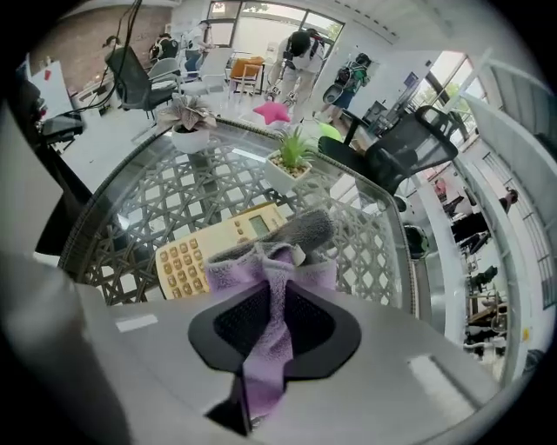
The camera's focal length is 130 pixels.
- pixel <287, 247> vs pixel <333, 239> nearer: pixel <287, 247>
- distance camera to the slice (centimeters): Not in frame.
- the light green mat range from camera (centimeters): Light green mat not found.
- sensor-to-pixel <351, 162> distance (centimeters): 79.0
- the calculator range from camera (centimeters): 11.5
